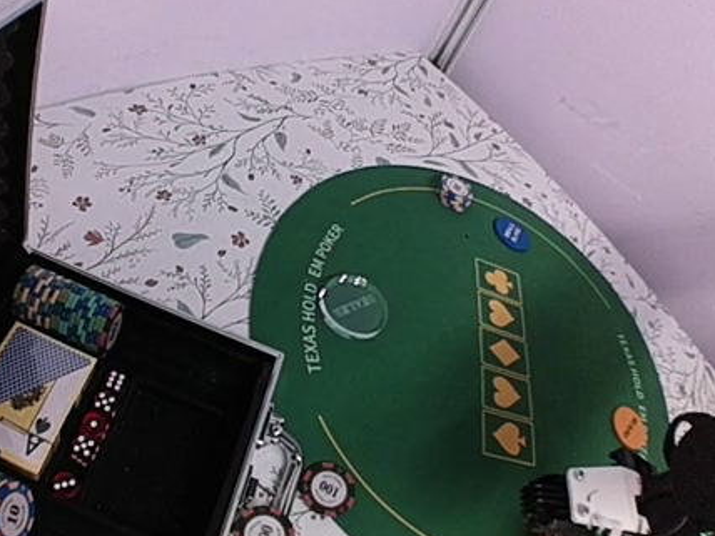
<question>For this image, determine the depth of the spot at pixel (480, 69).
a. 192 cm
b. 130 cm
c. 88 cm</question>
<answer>c</answer>
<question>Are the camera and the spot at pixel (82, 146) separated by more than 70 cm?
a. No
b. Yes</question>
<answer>a</answer>
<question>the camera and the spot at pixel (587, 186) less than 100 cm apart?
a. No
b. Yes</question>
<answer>b</answer>
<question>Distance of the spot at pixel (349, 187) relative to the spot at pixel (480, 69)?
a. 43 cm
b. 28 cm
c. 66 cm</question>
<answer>a</answer>
